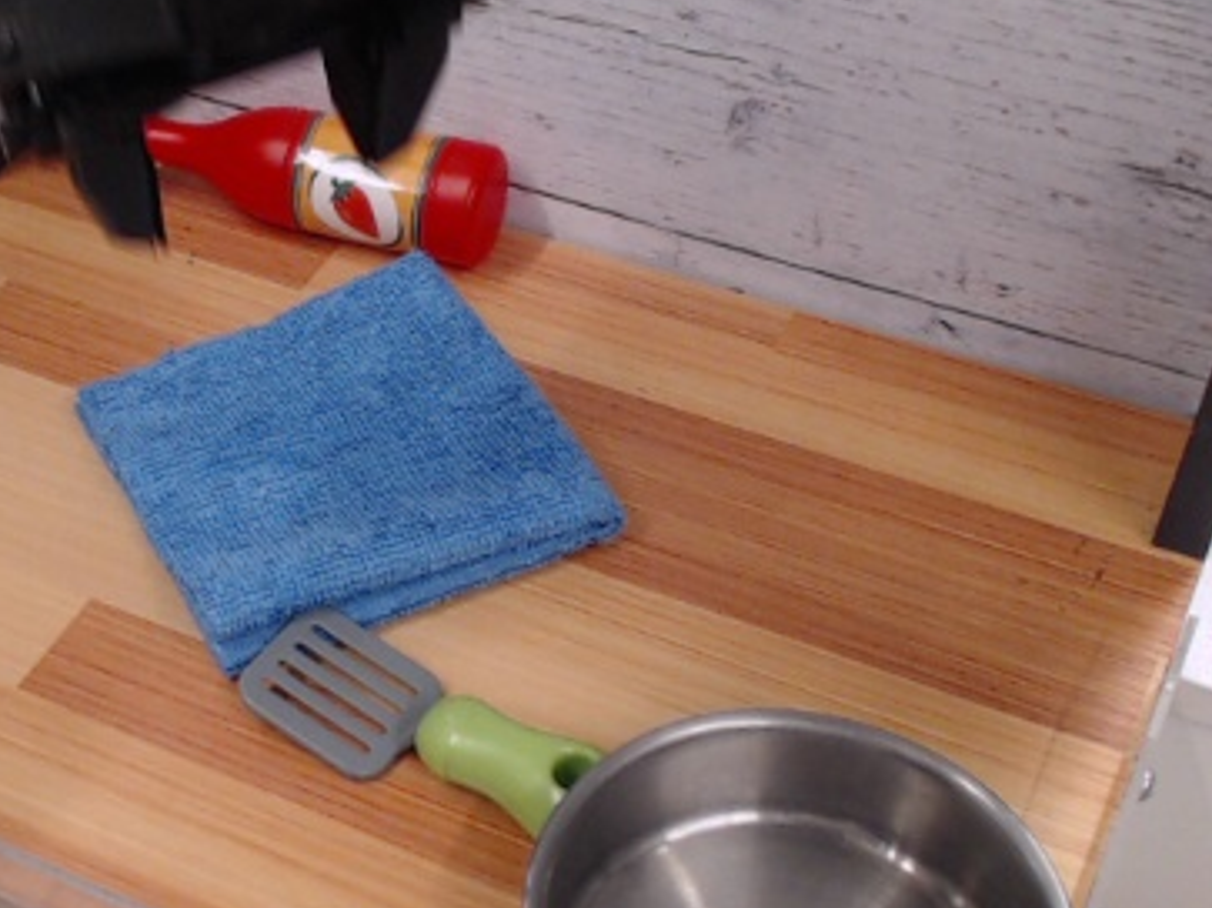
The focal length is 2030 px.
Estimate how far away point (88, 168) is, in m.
0.395
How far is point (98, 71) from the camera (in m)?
0.385
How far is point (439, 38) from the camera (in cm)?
40.6
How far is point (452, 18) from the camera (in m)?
0.402
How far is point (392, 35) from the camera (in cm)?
40.5
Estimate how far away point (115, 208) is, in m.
0.413
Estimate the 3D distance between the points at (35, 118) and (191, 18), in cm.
3.9
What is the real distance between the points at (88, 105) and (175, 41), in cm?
2.3
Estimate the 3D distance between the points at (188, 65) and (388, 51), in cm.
4.4
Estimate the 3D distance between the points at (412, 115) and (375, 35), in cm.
2.0
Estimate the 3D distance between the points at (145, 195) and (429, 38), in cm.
6.5
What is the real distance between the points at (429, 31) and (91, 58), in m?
0.070
